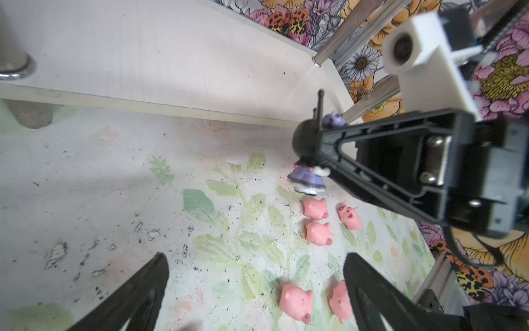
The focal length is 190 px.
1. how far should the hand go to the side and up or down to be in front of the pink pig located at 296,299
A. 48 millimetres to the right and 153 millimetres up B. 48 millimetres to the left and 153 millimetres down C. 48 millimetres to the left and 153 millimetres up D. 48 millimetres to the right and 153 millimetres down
D
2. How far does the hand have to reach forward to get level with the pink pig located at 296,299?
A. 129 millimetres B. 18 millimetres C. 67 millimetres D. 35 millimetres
C
